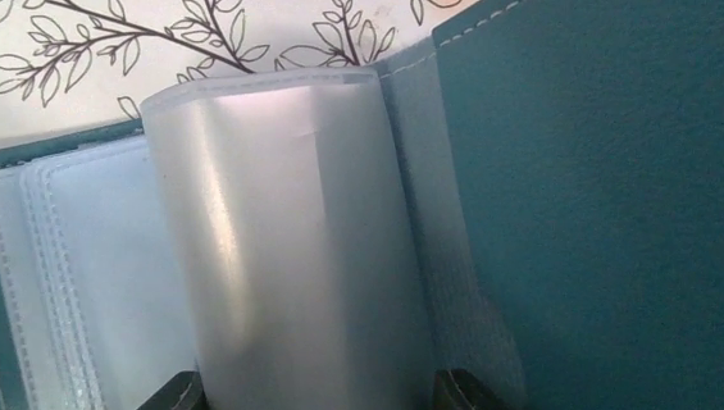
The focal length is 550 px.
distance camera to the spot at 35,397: 95 mm
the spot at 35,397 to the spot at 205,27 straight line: 75 mm
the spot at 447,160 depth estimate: 83 mm
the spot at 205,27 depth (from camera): 102 mm
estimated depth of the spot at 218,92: 76 mm
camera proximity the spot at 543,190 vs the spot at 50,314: The spot at 543,190
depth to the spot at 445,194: 85 mm
